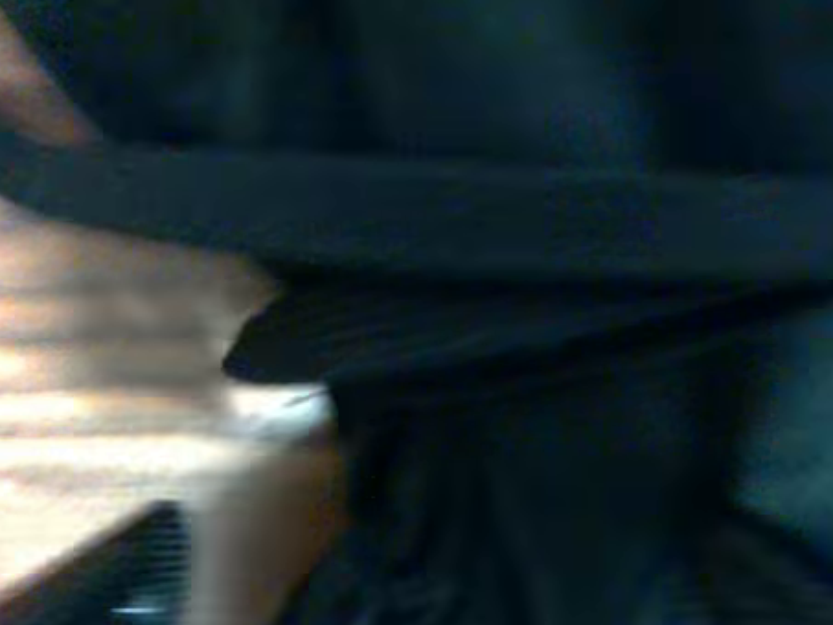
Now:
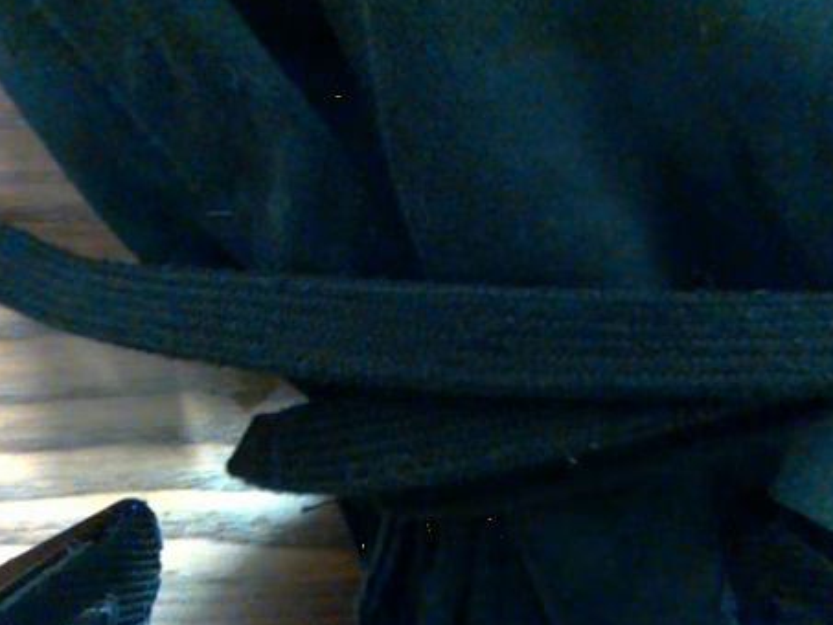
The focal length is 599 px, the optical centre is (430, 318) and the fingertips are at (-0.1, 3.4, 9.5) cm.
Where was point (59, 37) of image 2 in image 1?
out of view
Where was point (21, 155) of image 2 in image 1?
out of view
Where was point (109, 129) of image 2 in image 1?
[79, 1]
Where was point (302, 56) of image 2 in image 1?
out of view
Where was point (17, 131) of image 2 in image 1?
out of view
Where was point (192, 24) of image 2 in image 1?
out of view
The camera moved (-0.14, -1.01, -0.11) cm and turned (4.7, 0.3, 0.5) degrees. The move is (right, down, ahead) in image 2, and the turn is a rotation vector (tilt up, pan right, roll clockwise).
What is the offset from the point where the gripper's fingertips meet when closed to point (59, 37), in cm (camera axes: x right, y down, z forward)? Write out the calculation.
Same point in image 1: out of view, so can't triangulate
Depth: about 9.3 cm
Right of the camera = (x - centre x) * depth / focal length = (59 - 430) * 9.3 / 599 = -5.8 cm
Down from the camera = (y - centre y) * depth / focal length = (37 - 318) * 9.3 / 599 = -4.4 cm
Offset = (right, down, depth) - fingertips = (-5.8, -4.4, 9.3) - (-0.1, 3.4, 9.5) = (-5.7, -7.8, -0.2) cm
If I closed now, would that point be between the fingertips? no
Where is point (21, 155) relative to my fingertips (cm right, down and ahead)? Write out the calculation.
Same point in image 1: out of view, so can't triangulate
Depth: about 10.0 cm
Right of the camera = (x - centre x) * depth / focal length = (21 - 430) * 10.0 / 599 = -6.8 cm
Down from the camera = (y - centre y) * depth / focal length = (155 - 318) * 10.0 / 599 = -2.7 cm
Offset = (right, down, depth) - fingertips = (-6.8, -2.7, 10.0) - (-0.1, 3.4, 9.5) = (-6.7, -6.1, 0.5) cm
If I closed now, would that point be between the fingertips? no
